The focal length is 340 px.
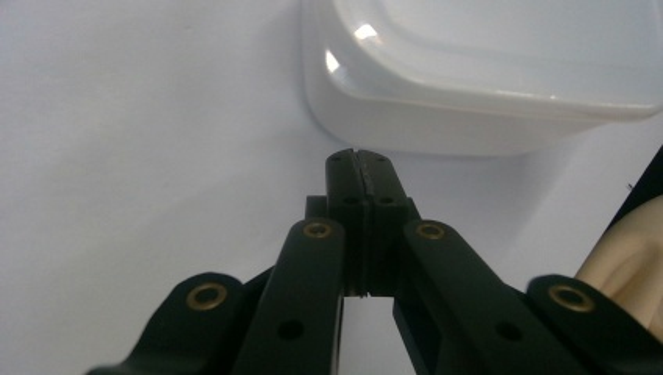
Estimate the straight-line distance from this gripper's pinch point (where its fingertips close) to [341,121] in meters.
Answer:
0.046

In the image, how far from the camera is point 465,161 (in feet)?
0.521

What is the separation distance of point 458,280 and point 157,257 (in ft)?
0.335

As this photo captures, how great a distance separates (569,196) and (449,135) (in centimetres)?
7.2

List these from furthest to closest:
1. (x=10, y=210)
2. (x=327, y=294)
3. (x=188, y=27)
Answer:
(x=188, y=27) > (x=10, y=210) > (x=327, y=294)

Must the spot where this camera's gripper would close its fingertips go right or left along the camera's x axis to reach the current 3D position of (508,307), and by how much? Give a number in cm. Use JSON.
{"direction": "right", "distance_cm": 2.5}

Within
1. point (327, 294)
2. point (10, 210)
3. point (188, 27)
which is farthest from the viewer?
point (188, 27)

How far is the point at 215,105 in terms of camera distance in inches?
5.35

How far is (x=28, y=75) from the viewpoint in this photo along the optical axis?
0.122 metres

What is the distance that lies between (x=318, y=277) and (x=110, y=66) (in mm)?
124

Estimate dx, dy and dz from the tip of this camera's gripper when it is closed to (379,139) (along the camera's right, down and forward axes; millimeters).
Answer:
(16, -17, 42)

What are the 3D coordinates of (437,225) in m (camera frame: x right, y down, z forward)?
(0.025, 0.009, 0.080)

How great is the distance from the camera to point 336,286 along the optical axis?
6.2 cm

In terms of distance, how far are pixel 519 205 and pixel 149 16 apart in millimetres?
184

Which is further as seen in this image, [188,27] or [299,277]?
[188,27]

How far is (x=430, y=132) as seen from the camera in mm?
157

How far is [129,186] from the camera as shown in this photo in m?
0.122

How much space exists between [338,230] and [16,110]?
0.412 ft

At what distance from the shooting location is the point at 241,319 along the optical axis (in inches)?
2.38

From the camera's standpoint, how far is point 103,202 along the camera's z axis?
11.9cm

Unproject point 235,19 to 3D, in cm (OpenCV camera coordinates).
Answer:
(-4.2, -7.3, 14.7)

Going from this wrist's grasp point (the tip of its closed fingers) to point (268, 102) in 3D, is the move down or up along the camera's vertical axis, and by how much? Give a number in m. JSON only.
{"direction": "up", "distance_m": 0.031}

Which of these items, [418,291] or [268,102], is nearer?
[418,291]

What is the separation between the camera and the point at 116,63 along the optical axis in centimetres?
13.1

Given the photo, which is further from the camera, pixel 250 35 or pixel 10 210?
pixel 250 35

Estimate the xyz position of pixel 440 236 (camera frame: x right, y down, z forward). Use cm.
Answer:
(2.4, 1.1, 7.6)

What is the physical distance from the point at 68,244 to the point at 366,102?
4.93 inches
